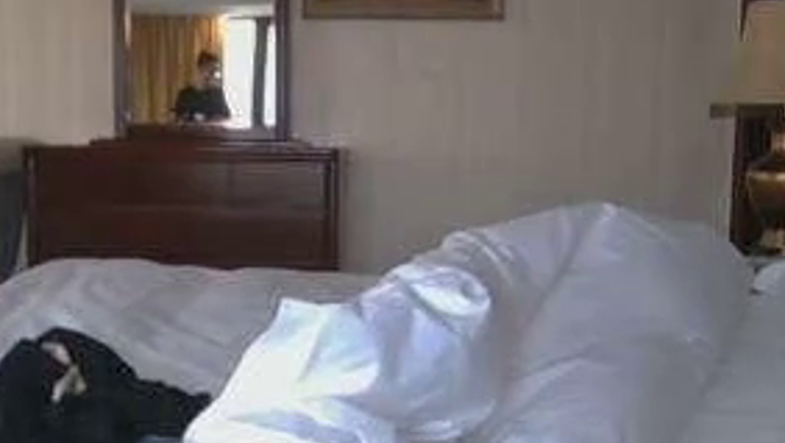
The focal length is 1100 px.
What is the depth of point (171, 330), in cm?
174.0
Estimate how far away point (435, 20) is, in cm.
439.5
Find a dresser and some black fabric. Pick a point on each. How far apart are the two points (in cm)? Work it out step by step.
Dresser: at (173, 201), depth ~ 402.9 cm
Black fabric: at (57, 402), depth ~ 114.8 cm
Offset in the image plane ~ 59.0 cm
Depth offset = 402.9 - 114.8 = 288.1 cm
Straight-line distance = sqrt(offset in the image plane**2 + depth offset**2) = sqrt(59.0**2 + 288.1**2) = 294.1 cm
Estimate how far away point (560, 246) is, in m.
1.355
